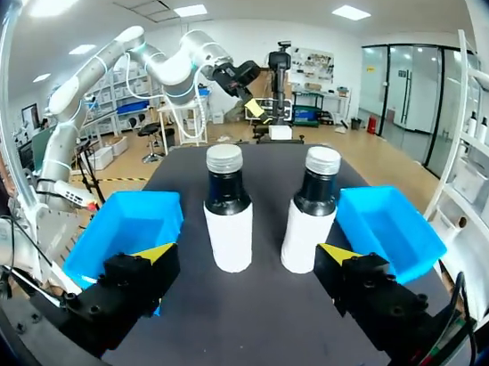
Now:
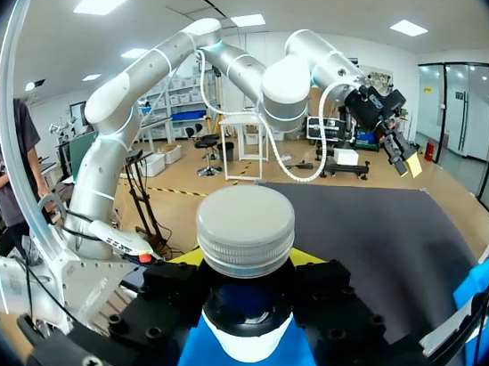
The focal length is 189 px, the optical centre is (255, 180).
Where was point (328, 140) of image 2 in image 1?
[262, 118]
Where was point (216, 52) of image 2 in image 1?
[140, 53]
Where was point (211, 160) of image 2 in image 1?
[155, 147]
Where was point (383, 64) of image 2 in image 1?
[325, 47]
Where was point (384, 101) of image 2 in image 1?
[236, 71]
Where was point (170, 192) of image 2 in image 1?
[119, 181]
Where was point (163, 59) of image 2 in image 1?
[101, 63]
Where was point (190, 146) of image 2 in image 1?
[134, 136]
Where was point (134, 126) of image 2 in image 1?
[82, 115]
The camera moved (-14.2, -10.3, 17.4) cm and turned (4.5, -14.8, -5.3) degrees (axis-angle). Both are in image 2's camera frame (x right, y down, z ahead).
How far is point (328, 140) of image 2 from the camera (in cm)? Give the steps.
Match in image 1: (262, 118)
Lens distortion: too large to triangulate
Depth ≈ 326.5 cm
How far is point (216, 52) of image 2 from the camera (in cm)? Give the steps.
Match in image 1: (140, 53)
Lens distortion: too large to triangulate
Depth ≈ 46.8 cm
